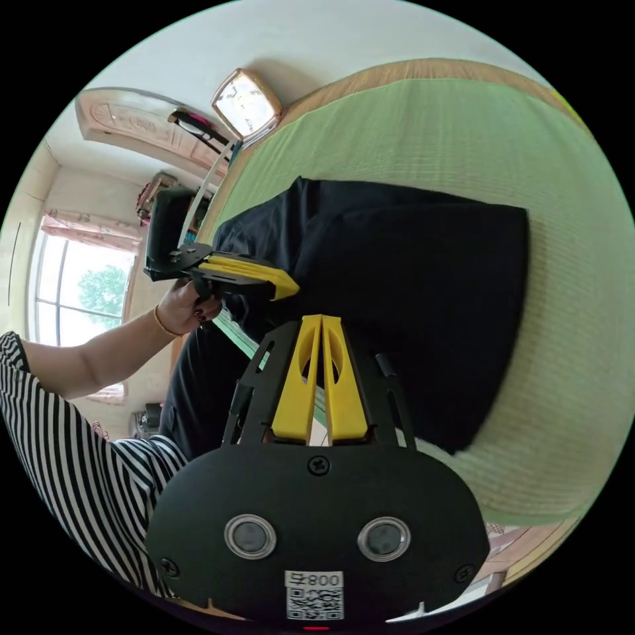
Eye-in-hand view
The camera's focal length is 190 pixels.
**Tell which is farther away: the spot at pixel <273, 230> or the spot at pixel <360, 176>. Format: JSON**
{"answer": "spot at pixel <273, 230>"}

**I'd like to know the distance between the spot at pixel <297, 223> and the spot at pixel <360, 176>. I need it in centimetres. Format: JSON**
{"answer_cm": 12.9}

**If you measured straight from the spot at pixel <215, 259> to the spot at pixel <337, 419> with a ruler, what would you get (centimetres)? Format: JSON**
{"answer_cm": 20.8}

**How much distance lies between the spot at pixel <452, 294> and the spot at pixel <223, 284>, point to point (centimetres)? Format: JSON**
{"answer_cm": 22.2}

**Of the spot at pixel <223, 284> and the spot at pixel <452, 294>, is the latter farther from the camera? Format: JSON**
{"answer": false}

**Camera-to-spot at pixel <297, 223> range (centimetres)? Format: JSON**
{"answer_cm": 28.7}

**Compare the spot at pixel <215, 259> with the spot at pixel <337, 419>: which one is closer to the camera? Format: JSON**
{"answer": "spot at pixel <337, 419>"}

